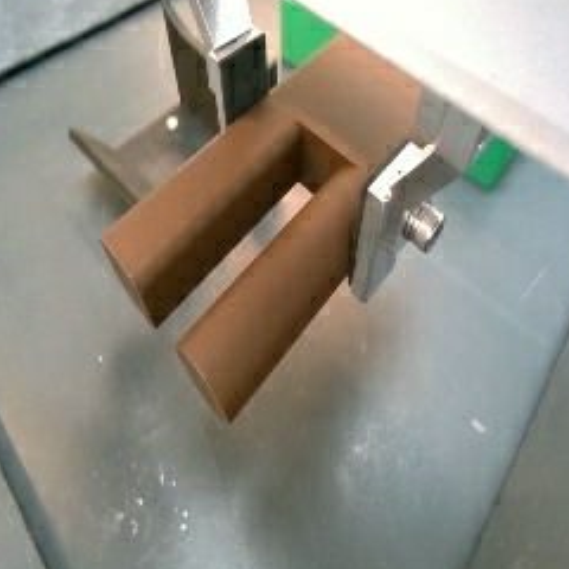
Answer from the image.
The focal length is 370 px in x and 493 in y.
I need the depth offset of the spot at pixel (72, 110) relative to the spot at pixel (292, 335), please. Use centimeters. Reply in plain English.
Seen from the camera, the spot at pixel (72, 110) lies further off than the spot at pixel (292, 335) by about 23.1cm.
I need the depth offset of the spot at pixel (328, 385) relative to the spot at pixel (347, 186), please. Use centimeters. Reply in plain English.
Seen from the camera, the spot at pixel (328, 385) lies further off than the spot at pixel (347, 186) by about 8.6cm.
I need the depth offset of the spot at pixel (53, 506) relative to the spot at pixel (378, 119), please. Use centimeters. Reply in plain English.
Seen from the camera, the spot at pixel (53, 506) lies further off than the spot at pixel (378, 119) by about 4.4cm.
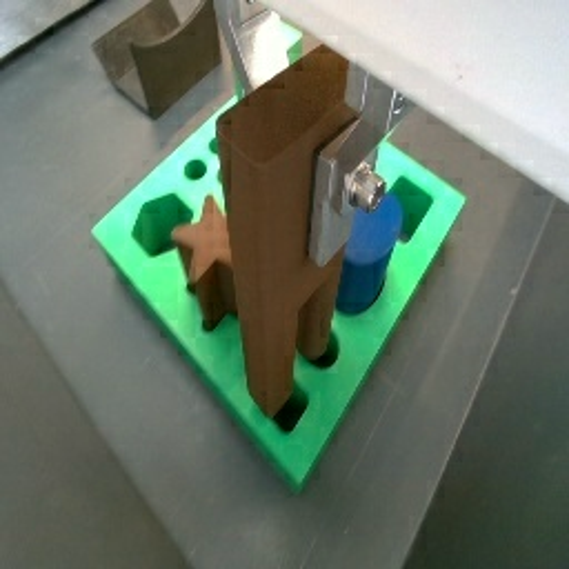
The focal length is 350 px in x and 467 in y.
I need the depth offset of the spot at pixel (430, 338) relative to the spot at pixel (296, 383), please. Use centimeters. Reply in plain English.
Seen from the camera, the spot at pixel (430, 338) lies further off than the spot at pixel (296, 383) by about 6.2cm.
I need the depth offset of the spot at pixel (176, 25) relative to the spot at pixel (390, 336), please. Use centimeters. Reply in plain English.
Seen from the camera, the spot at pixel (176, 25) lies further off than the spot at pixel (390, 336) by about 20.2cm.
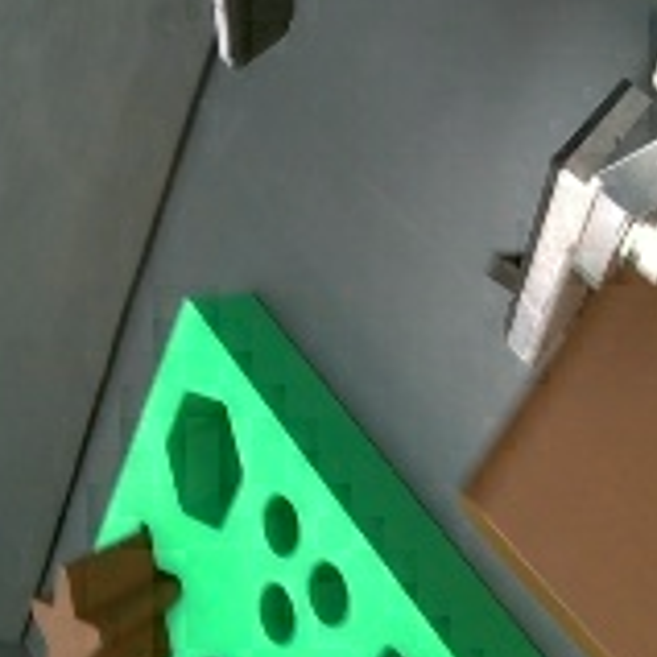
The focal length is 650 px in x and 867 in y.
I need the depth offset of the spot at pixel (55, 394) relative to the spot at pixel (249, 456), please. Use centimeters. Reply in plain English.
Seen from the camera, the spot at pixel (55, 394) lies further off than the spot at pixel (249, 456) by about 12.7cm.
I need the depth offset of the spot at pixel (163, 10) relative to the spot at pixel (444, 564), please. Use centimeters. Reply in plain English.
Seen from the camera, the spot at pixel (163, 10) lies further off than the spot at pixel (444, 564) by about 6.0cm.
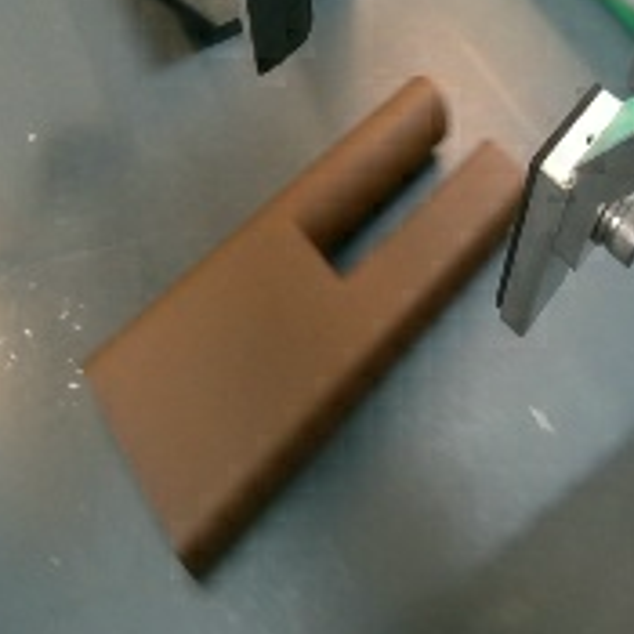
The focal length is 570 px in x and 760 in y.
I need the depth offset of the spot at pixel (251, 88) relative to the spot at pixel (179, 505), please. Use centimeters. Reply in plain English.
Seen from the camera, the spot at pixel (251, 88) lies further off than the spot at pixel (179, 505) by about 9.1cm.
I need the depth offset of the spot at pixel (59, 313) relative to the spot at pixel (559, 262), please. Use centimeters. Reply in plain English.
Seen from the camera, the spot at pixel (59, 313) lies further off than the spot at pixel (559, 262) by about 9.2cm.
